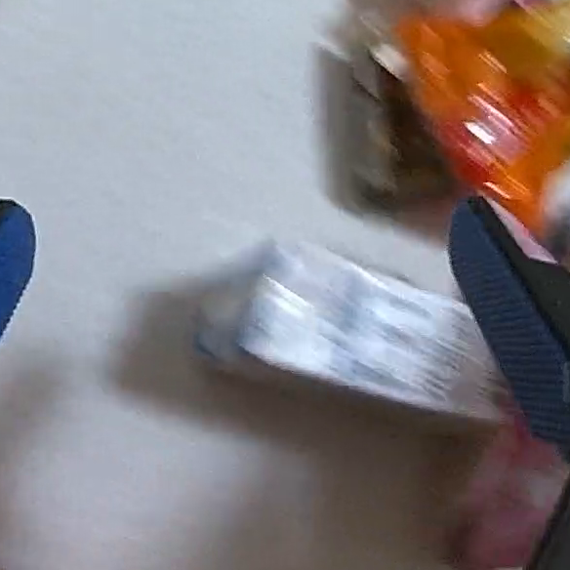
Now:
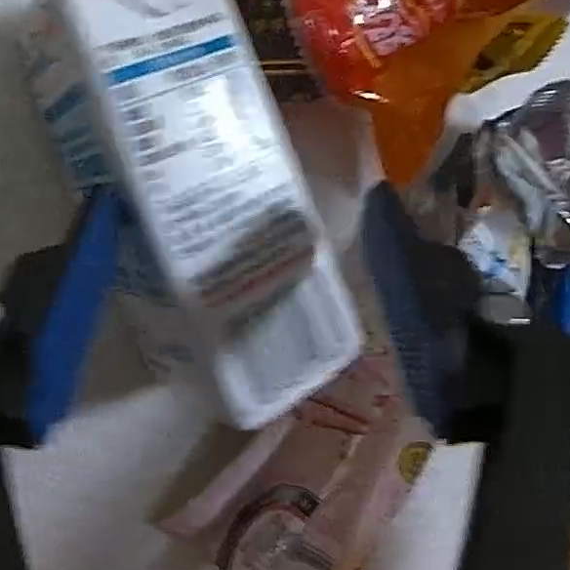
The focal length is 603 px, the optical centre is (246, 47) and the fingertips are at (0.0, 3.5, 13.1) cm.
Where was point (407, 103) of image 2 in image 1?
[517, 188]
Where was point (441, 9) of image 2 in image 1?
[535, 118]
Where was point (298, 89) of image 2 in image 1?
[440, 188]
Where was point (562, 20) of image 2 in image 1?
out of view
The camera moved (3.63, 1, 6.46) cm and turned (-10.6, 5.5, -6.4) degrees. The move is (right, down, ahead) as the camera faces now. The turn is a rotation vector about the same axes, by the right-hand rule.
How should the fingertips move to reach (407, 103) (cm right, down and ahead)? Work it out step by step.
Same point in image 1: (517, 188)
Lens distortion: too large to triangulate
Estimated depth ≈ 17.6 cm
Right of the camera = (x - centre x) × depth / focal length = (407 - 246) × 17.6 / 603 = 4.7 cm
Down from the camera = (y - centre y) × depth / focal length = (103 - 47) × 17.6 / 603 = 1.6 cm
From the fingertips = (right, down, depth) - fingertips = (4.7, 1.6, 17.6) - (0.0, 3.5, 13.1) = (4.7, -1.9, 4.5) cm
Would the fingertips close on that exact spot? no
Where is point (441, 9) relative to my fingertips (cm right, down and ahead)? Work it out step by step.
Same point in image 1: (535, 118)
Lens distortion: too large to triangulate
Estimated depth ≈ 17.5 cm
Right of the camera ≈ 5.9 cm
Down from the camera ≈ -1.2 cm
From the fingertips = (right, down, depth) - fingertips = (5.9, -1.2, 17.5) - (0.0, 3.5, 13.1) = (5.9, -4.7, 4.4) cm
Would the fingertips close on that exact spot? no
